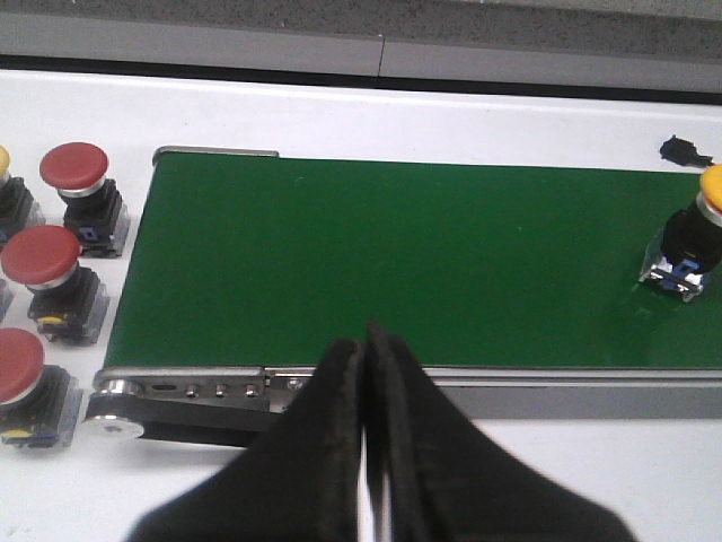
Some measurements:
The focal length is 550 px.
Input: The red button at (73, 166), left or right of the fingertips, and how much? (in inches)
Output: 6.7 in left
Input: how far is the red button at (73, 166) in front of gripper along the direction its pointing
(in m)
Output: ~0.242 m
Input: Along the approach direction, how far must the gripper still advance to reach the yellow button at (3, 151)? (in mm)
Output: ~250 mm
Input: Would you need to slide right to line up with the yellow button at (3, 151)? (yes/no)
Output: No
